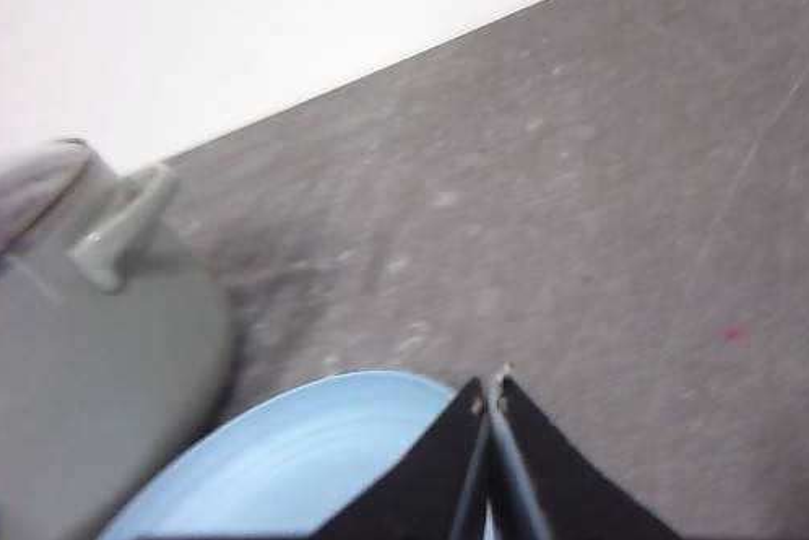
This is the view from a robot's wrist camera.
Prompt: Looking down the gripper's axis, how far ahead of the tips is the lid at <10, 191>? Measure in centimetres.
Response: Around 29.0 centimetres

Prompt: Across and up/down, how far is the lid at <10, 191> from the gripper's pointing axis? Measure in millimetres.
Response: Left by 273 millimetres, then down by 45 millimetres

